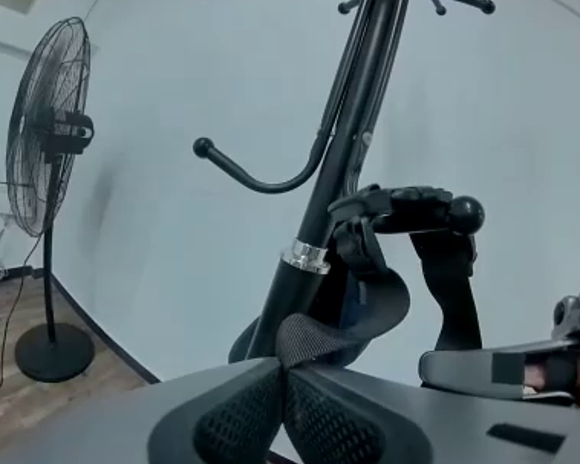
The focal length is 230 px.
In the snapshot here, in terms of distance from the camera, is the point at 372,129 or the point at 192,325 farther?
the point at 192,325

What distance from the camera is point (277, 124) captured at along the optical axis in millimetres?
681

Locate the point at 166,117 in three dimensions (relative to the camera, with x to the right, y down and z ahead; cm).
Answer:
(-49.3, -46.8, 81.6)

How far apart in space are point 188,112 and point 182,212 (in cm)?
37.9

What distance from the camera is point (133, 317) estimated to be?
0.923 m

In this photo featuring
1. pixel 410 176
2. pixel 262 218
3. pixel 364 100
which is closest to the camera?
pixel 364 100

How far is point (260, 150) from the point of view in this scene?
698 millimetres

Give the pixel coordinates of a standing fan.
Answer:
[48, 163]

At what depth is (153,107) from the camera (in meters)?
0.838

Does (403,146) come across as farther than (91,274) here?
No

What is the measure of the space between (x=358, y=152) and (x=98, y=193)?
4.255 ft

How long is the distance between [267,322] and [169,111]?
37.16 inches

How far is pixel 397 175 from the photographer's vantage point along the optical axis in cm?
59.4

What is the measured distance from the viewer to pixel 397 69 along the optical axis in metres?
0.581

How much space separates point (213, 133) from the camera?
2.453ft

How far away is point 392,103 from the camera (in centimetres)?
59.0

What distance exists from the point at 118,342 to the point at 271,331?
50.29 inches

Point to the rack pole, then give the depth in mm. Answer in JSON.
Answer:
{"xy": [358, 104], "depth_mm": 196}

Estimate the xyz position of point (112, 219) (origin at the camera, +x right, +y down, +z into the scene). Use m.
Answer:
(-0.841, -0.068, 0.936)
